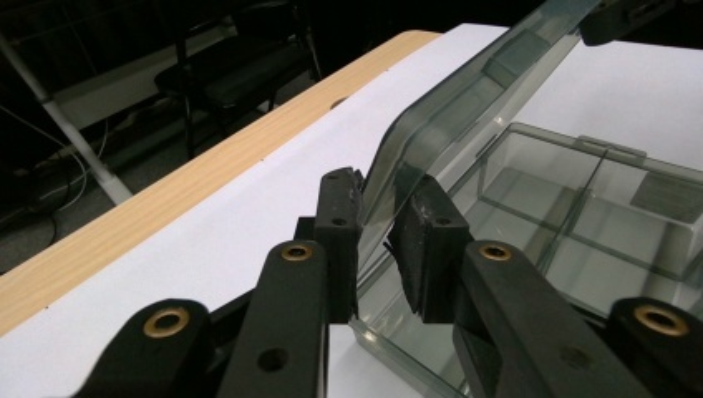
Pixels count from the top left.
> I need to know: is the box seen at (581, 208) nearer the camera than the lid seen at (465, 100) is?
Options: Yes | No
No
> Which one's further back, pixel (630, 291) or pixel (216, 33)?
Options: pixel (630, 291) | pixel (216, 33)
pixel (216, 33)
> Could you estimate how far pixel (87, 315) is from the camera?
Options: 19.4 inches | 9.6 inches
9.6 inches
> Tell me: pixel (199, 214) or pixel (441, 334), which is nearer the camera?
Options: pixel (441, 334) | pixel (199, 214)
pixel (441, 334)
